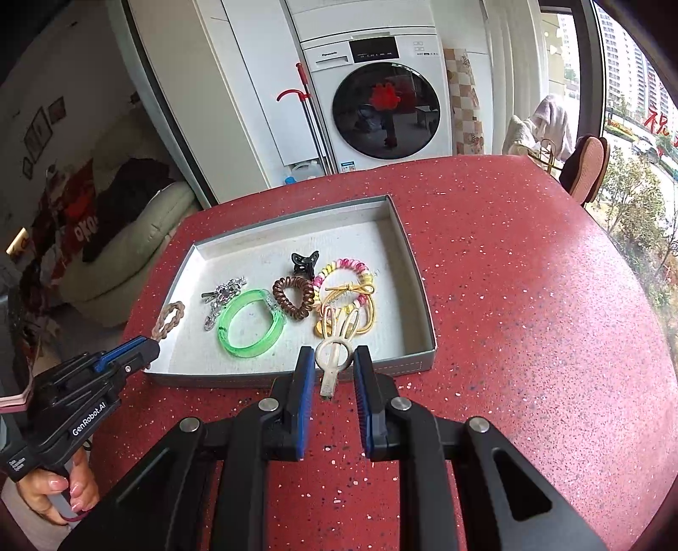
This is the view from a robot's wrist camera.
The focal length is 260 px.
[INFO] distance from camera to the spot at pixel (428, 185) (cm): 36.1
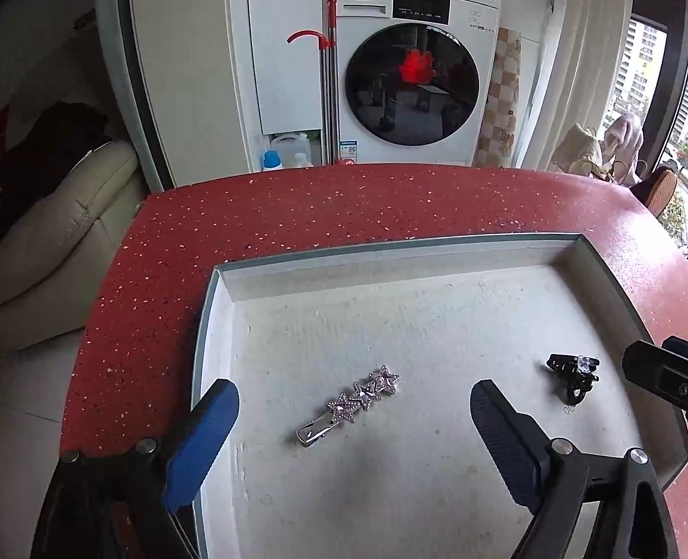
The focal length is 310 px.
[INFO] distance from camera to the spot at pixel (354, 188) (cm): 30.2
